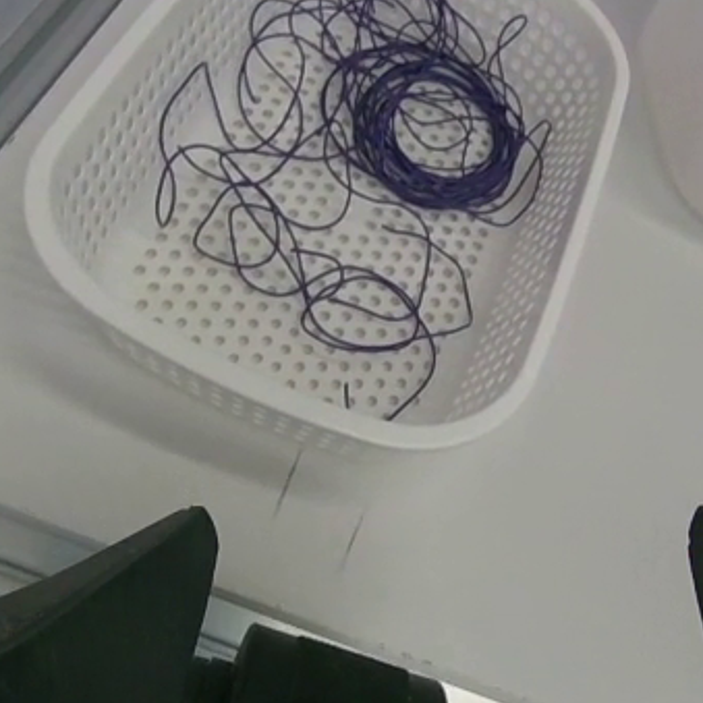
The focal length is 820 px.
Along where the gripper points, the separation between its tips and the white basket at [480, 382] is 0.205 m.
